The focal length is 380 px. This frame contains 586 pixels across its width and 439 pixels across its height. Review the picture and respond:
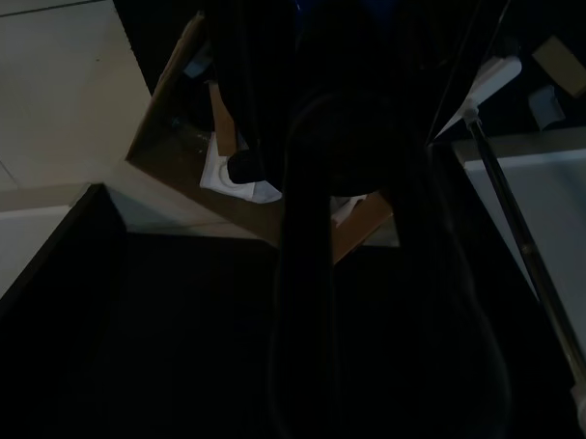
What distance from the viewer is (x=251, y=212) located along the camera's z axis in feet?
2.524

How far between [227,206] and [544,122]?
0.711 metres

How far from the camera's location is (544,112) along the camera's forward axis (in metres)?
0.823

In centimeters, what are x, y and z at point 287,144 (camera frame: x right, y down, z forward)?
(-0.1, -1.4, 7.0)

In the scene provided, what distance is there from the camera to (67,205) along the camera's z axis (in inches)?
36.00

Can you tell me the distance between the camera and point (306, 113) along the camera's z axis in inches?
2.64

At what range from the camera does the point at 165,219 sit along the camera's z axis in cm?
99.3

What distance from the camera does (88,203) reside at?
875 millimetres

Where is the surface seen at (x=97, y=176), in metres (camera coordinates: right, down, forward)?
(-0.468, -0.104, 0.917)

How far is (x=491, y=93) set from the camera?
2.353 feet

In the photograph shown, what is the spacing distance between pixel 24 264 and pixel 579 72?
1.216 meters

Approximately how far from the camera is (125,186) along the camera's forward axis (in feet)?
3.061

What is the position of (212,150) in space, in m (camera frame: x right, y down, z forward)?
(-0.153, -0.132, 0.735)

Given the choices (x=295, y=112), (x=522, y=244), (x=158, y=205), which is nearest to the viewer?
(x=295, y=112)

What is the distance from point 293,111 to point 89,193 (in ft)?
3.148

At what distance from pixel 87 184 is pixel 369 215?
2.246 ft

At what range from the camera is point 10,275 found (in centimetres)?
78.5

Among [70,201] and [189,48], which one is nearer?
[189,48]

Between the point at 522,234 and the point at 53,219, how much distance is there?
94.9 cm

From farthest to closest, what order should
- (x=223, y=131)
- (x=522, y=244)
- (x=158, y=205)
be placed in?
1. (x=158, y=205)
2. (x=223, y=131)
3. (x=522, y=244)

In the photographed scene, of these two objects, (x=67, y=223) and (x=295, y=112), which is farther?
(x=67, y=223)

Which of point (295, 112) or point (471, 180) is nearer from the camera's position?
point (295, 112)

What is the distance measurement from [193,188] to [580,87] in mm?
819
